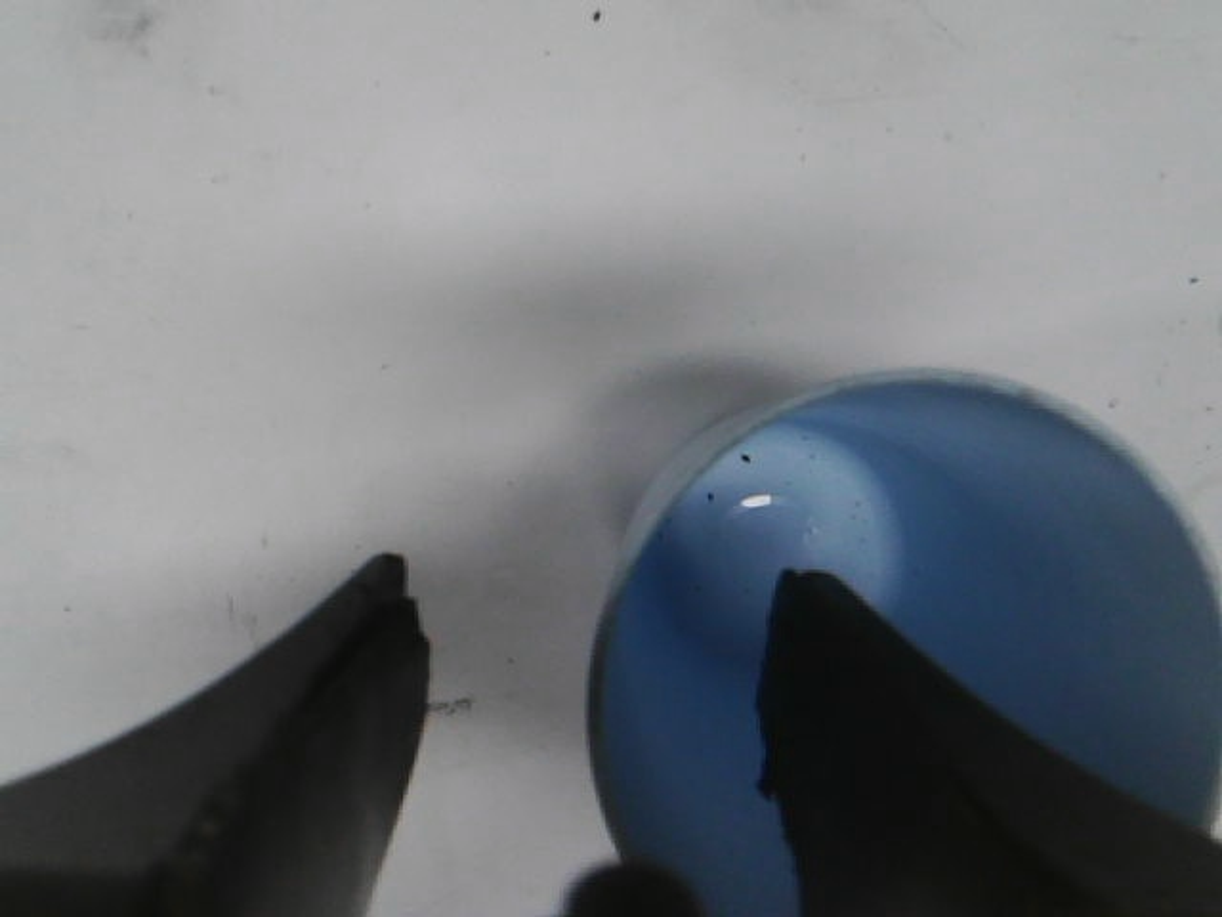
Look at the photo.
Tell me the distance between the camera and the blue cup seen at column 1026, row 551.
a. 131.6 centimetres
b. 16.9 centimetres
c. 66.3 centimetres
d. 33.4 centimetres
b. 16.9 centimetres
